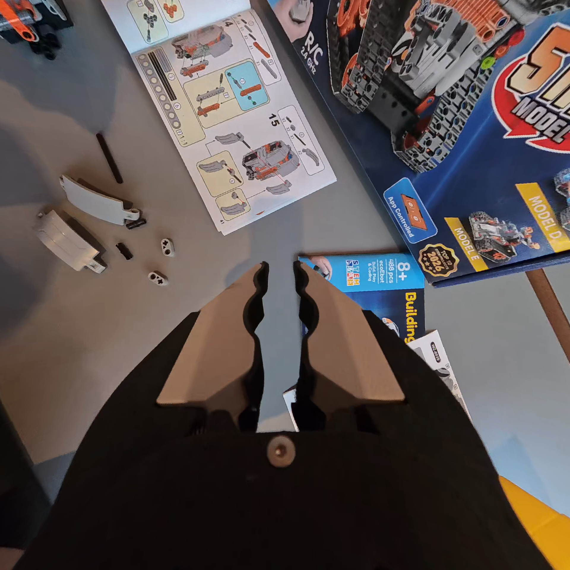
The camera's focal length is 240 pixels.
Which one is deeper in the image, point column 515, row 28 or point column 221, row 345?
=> point column 515, row 28
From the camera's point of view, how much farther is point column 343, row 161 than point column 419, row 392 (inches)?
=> 6.8
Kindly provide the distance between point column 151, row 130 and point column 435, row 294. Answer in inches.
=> 12.5
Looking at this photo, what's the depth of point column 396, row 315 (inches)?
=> 9.3
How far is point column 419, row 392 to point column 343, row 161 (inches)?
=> 9.1
